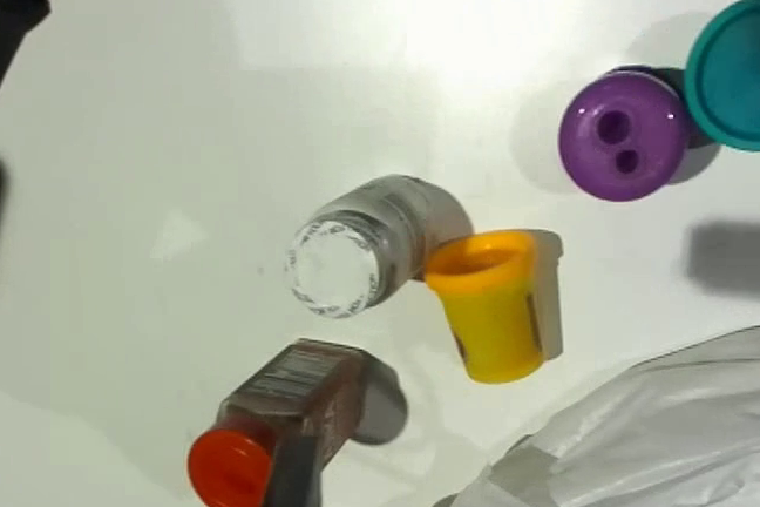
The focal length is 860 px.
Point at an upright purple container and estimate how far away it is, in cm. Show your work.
Position in the image: (626, 136)
Endpoints: (561, 162), (685, 111)
Span in pixels = √((685 − 561)² + (162 − 111)²) = 134 px
Real span ≈ 4.6 cm
Distance from the camera = focal length × real span ÷ span in pixels = 860 × 4.6 ÷ 134 = 29.5 cm
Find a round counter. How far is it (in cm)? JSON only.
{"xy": [129, 342], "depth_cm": 48.6}
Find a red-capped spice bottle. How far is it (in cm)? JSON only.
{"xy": [294, 397], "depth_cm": 37.2}
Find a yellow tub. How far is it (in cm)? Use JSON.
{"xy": [496, 312], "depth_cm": 35.8}
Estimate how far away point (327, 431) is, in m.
0.387
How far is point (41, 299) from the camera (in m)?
0.496
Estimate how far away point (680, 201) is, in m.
0.364
